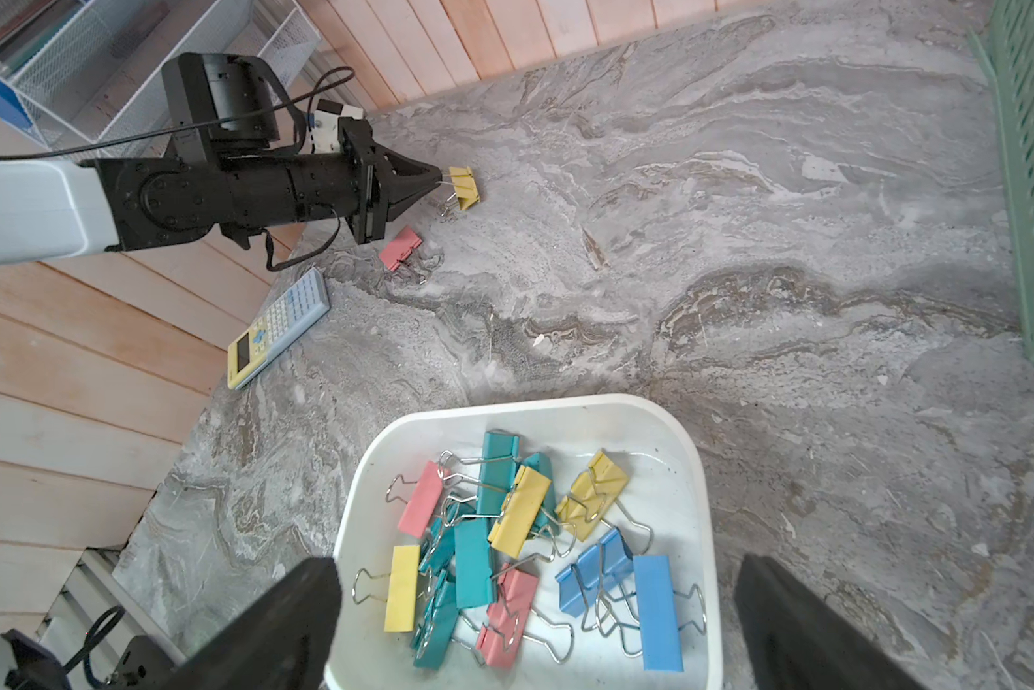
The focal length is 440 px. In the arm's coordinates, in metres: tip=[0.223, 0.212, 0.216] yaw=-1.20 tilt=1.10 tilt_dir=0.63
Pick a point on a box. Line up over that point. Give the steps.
Box: at (694, 466)
Spot straight below the gripper: (708, 613)
Error right in the image ≈ 0.015 m (measured parallel to the ground, though from here the point appears left of the landing spot)
Error up in the image ≈ 0.058 m
Image right, in the arm's axes = (cos(yaw), sin(yaw)) = (cos(-1.20), sin(-1.20)) = (0.362, -0.932)
Image up, in the arm's axes = (-sin(yaw), cos(yaw)) = (0.932, 0.362)
Move = error right × image right + error up × image up = 0.015 × (0.362, -0.932) + 0.058 × (0.932, 0.362) = (0.059, 0.007) m
New position = tip + move = (0.223, 0.212) + (0.059, 0.007) = (0.282, 0.219) m
Length of the move = √(0.059² + 0.007²) = 0.059 m
Lined up to begin with (within 0.02 m)? 0.059 ≥ 0.02, so no
